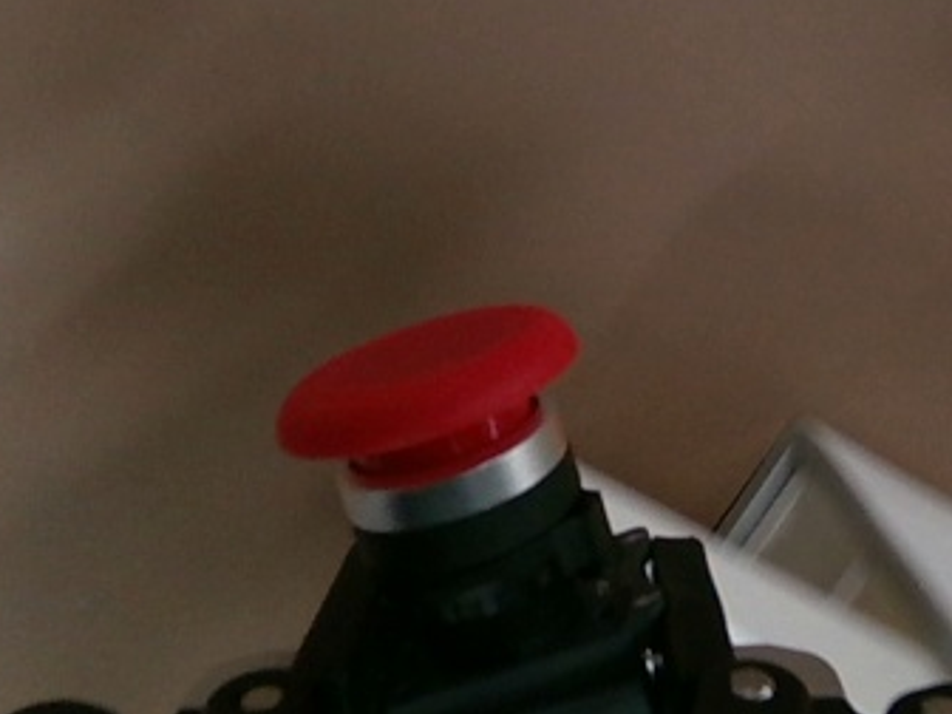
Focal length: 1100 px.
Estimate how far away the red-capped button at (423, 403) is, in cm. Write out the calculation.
Real size ~ 3.8 cm
Opposite edges: (295, 455), (576, 342)
Apparent size = sqrt((576 - 295)**2 + (455 - 342)**2) = 303 px
Distance from the camera = focal length * real size / apparent size = 1100 * 3.8 / 303 = 13.8 cm
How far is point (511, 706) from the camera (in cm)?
12.9
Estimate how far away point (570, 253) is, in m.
0.42
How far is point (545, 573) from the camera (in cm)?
13.3
